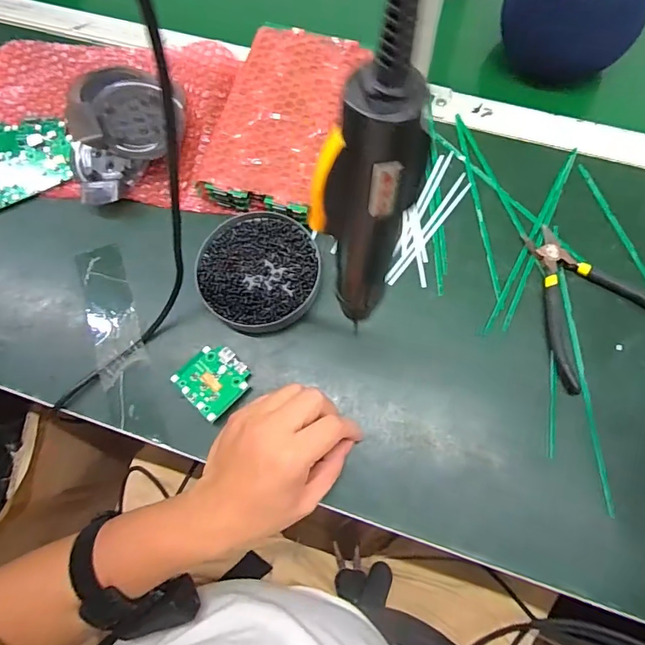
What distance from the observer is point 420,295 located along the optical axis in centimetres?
42.4

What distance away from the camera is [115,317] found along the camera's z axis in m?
0.431

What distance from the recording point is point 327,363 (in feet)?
1.341

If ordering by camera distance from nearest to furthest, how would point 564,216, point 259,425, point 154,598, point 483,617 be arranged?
1. point 259,425
2. point 154,598
3. point 564,216
4. point 483,617

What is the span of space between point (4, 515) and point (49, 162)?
0.375m

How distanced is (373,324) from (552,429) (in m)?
0.172

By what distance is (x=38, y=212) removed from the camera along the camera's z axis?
47.1 centimetres

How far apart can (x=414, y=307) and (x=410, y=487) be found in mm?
156

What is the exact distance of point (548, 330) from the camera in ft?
1.314

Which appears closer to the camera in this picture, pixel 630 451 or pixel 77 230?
pixel 630 451

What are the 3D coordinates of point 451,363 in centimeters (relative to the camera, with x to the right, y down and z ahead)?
(11.3, 3.6, 40.4)

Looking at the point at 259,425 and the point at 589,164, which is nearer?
the point at 259,425

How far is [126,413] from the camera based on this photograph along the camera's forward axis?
40.5 cm

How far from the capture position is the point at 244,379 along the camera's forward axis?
401 millimetres

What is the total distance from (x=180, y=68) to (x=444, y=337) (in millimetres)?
408

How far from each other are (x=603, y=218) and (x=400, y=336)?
8.97 inches

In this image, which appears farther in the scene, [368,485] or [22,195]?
[22,195]

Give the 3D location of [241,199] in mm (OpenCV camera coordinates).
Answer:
(-78, -118, 437)

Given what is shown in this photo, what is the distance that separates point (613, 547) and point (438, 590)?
243mm

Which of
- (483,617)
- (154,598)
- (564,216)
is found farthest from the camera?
(483,617)

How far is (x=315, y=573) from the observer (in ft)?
1.728

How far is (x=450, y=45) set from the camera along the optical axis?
2.715 feet

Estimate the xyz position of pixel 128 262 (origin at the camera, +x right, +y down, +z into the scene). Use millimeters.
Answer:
(-191, -59, 449)
